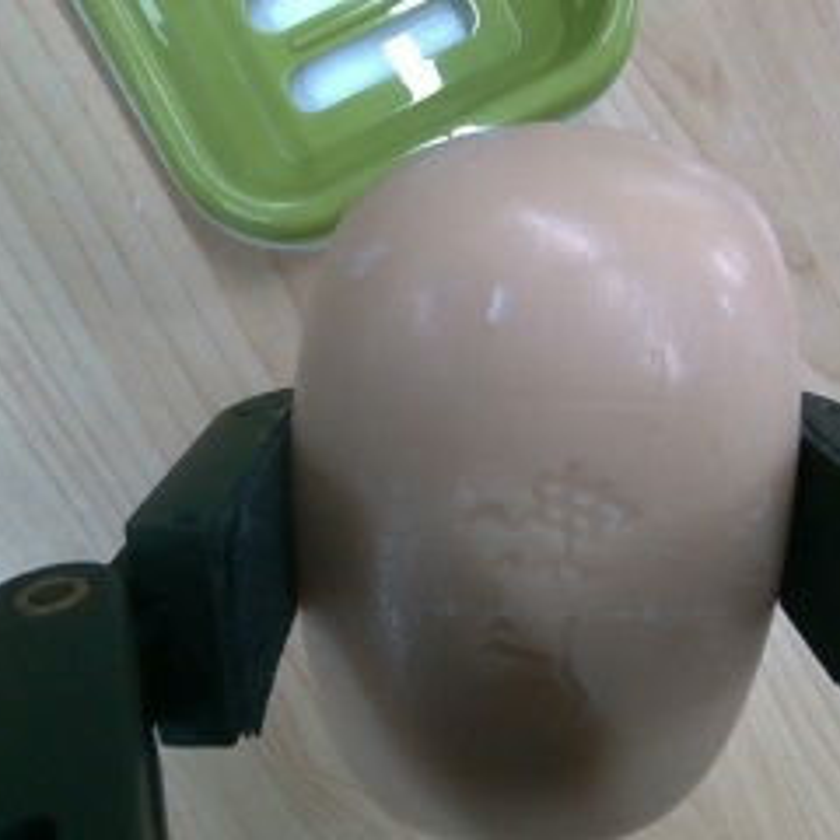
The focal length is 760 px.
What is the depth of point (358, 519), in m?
0.08
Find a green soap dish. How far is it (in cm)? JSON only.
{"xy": [292, 92], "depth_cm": 16.4}
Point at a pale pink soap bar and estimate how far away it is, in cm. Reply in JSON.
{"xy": [547, 383], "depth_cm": 7.2}
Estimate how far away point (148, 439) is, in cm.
17.1
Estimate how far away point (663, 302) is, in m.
0.07
